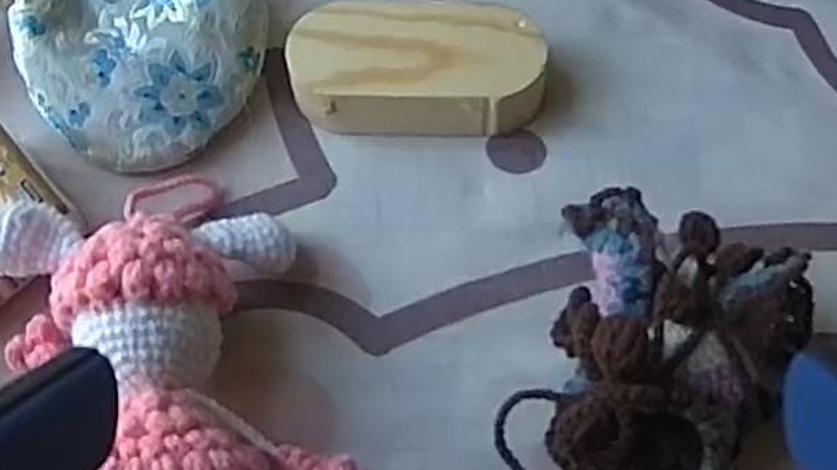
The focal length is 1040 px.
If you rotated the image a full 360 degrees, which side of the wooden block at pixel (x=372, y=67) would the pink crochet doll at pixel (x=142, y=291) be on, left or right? left
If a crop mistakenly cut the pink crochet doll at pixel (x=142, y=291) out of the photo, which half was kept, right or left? right
